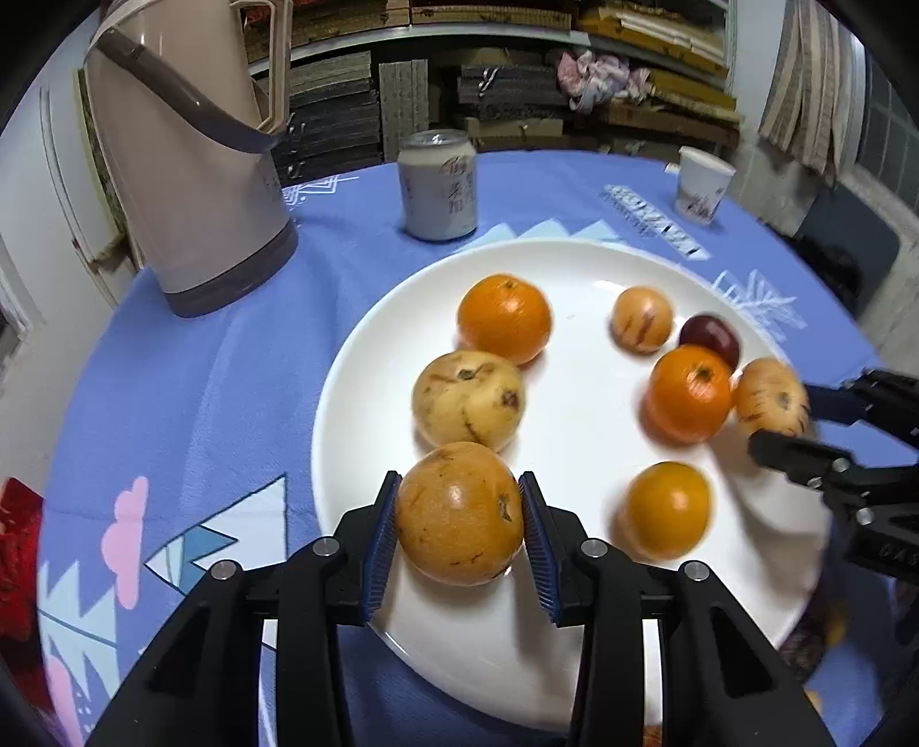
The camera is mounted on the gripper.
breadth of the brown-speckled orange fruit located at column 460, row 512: 3.7 centimeters
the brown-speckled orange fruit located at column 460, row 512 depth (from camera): 9.1 centimeters
